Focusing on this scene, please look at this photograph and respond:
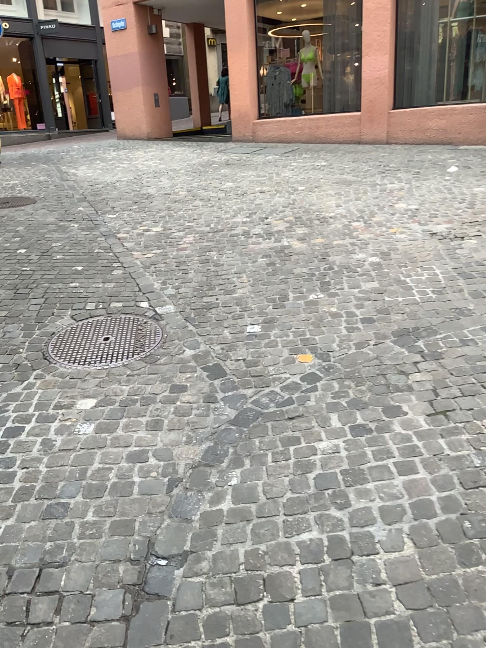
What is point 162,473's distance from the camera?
2.23 m

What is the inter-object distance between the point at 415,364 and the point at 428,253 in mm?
1796

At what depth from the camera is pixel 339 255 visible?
4387mm

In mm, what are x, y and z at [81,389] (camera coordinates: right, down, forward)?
(-841, 381, 2820)

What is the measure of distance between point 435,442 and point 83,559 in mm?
1383

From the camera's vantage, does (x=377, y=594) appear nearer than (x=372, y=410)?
Yes

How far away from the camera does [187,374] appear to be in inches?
116

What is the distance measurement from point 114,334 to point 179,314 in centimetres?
47

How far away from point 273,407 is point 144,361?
89 cm

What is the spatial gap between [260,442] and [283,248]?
2.59m

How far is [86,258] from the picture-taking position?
186 inches

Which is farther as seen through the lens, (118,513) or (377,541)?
(118,513)

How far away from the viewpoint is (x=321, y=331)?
128 inches

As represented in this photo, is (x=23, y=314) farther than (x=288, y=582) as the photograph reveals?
Yes

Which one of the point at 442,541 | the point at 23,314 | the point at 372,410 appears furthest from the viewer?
the point at 23,314

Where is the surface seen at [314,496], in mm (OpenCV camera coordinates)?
(265, 660, 1988)

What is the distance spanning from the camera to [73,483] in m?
2.18

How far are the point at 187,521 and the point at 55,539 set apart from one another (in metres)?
0.47

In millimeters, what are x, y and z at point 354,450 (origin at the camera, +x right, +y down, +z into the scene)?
(456, 542, 2188)

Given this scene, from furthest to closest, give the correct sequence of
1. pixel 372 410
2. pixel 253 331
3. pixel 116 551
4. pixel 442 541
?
pixel 253 331, pixel 372 410, pixel 116 551, pixel 442 541

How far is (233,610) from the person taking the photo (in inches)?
64.0

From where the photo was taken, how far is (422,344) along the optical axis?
9.77 feet

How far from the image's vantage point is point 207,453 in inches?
91.6
